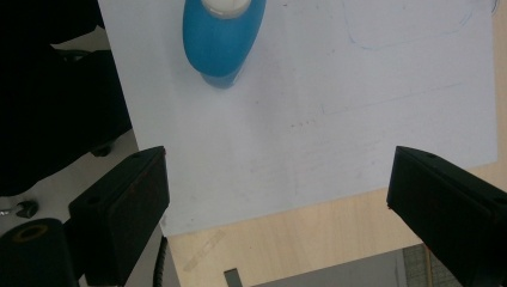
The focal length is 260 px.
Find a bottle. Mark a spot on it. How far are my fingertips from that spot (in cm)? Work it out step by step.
Where the fingertips would meet: pixel (273, 158), depth ~ 11.2 cm
Bottle: pixel (221, 37), depth ~ 16.8 cm
Ahead = object depth - fingertip depth = 16.8 - 11.2 = 5.6 cm
Right of the fingertips ~ -2.9 cm
Down from the fingertips ~ -7.5 cm
Distance = sqrt(ahead**2 + right**2 + down**2) = sqrt(5.6**2 + (-2.9)**2 + (-7.5)**2) = 9.8 cm
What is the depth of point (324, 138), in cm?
36.2
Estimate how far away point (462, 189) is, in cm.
6.6
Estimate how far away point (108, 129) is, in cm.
50.4
